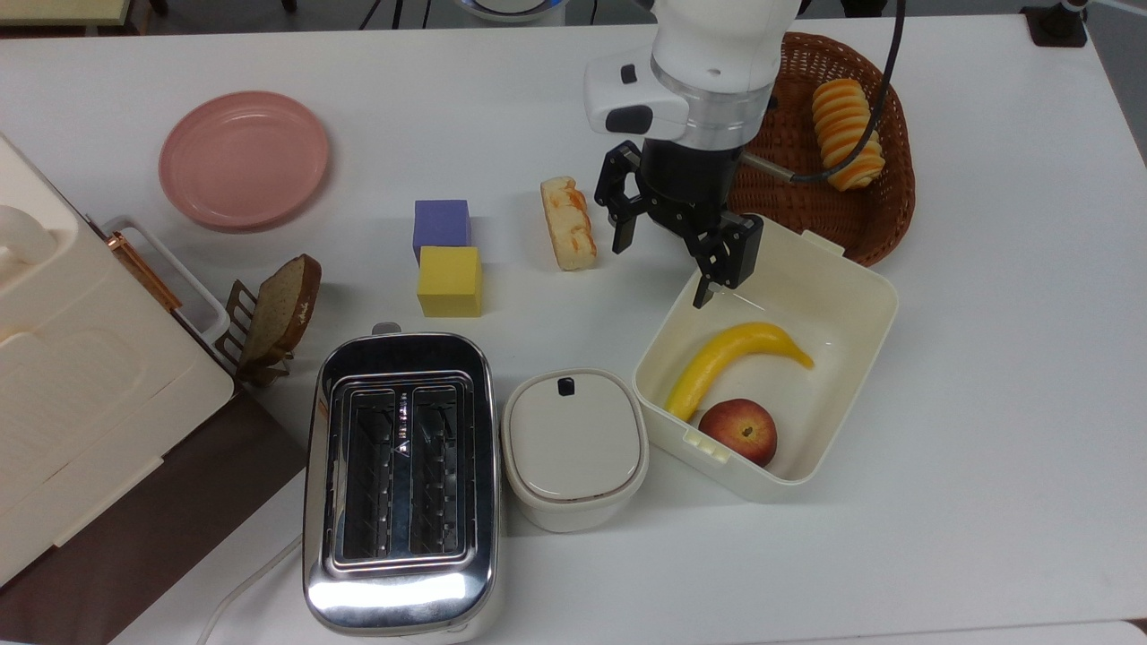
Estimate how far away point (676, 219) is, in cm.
63.5
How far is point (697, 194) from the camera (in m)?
0.596
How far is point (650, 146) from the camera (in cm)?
59.2
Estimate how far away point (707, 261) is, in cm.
64.8
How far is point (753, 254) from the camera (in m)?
0.638
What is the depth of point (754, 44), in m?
0.500
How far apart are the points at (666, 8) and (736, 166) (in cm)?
13.5
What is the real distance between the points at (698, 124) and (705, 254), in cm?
13.2
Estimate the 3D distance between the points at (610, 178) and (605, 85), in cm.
13.1
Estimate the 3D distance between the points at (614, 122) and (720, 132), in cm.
7.2
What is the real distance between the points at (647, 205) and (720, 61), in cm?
16.1
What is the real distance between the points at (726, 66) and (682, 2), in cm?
4.9
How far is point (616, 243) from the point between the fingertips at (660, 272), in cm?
4.8
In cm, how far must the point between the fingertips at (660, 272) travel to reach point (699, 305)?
5.0
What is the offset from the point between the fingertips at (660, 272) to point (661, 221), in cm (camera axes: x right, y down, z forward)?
-0.5, -3.9, -5.3
